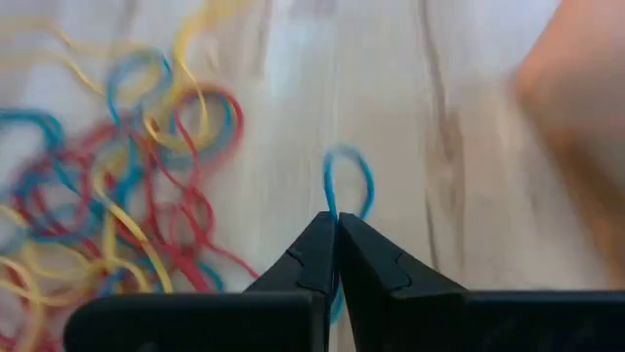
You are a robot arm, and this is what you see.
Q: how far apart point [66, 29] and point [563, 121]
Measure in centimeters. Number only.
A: 28.4
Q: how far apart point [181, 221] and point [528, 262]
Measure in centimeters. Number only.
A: 16.4
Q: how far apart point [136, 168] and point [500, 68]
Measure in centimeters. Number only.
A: 21.2
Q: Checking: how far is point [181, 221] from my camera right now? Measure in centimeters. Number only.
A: 15.0
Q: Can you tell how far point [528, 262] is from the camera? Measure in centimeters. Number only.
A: 14.7
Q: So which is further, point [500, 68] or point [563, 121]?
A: point [500, 68]
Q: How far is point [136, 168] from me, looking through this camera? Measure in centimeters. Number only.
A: 15.8
